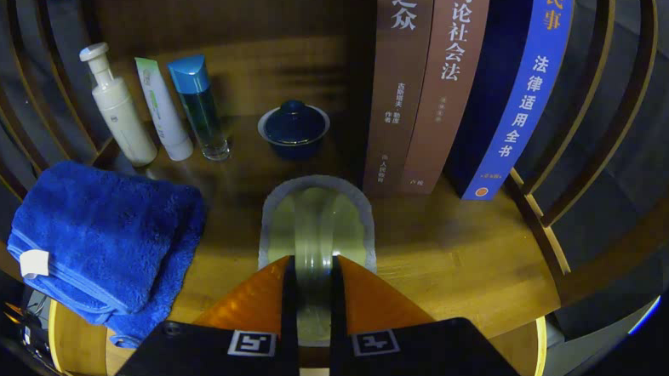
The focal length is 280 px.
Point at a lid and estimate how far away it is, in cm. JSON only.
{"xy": [294, 128], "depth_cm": 28.6}
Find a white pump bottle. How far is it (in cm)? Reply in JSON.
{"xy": [117, 105], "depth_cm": 25.4}
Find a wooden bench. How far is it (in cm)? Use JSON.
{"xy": [445, 256], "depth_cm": 21.0}
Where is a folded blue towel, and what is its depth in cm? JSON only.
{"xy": [105, 239], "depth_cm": 16.0}
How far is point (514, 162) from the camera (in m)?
0.213
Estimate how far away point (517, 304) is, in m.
0.153
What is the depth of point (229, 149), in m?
0.338
